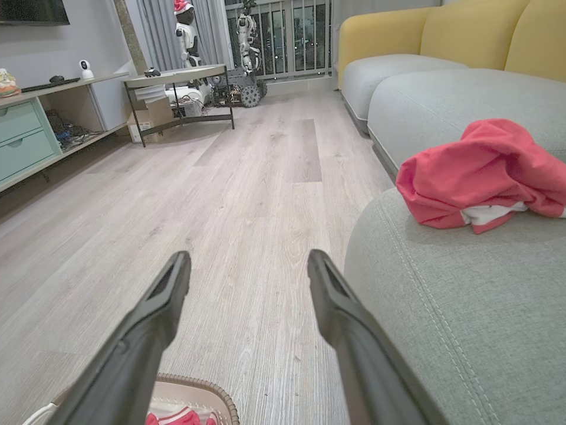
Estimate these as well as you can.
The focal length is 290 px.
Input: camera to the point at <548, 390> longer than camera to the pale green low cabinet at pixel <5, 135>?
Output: No
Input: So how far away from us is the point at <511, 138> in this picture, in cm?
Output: 32.7 cm
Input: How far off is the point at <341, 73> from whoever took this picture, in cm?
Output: 294.9 cm
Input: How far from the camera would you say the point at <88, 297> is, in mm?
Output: 823 mm
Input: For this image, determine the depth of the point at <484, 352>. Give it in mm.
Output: 260 mm
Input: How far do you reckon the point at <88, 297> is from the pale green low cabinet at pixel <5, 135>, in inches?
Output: 43.3 in
